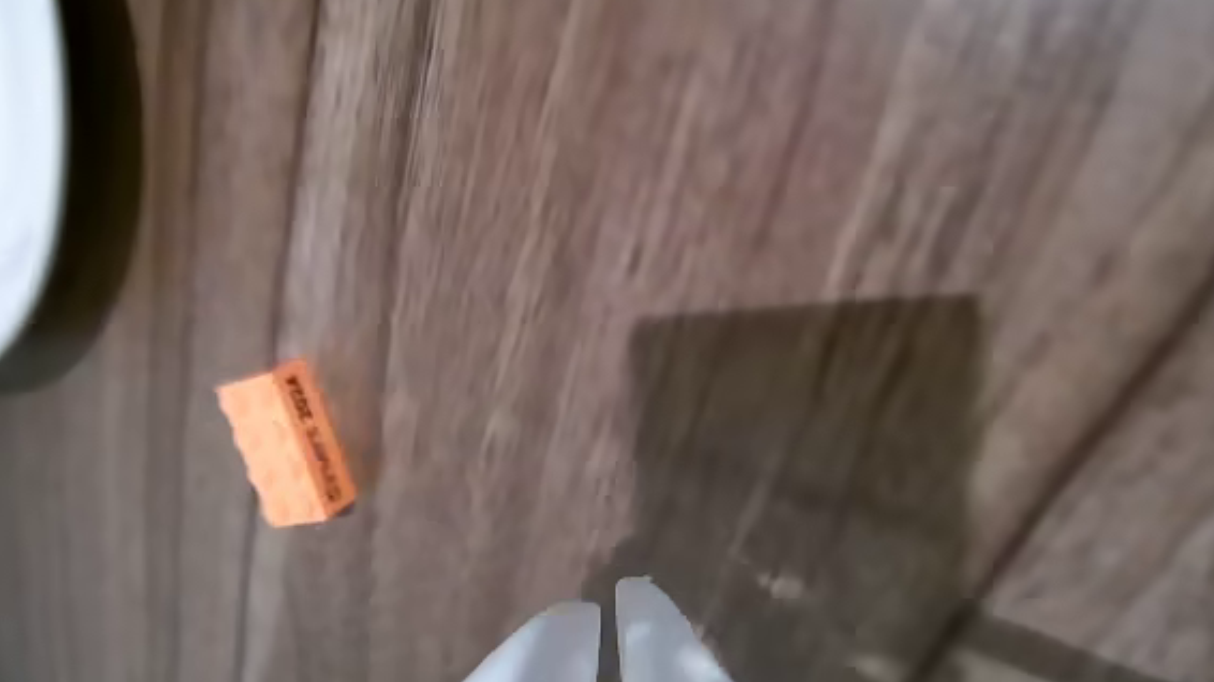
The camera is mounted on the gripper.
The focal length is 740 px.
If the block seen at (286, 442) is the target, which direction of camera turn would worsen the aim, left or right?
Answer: right
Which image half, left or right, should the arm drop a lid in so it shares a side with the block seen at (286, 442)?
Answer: left
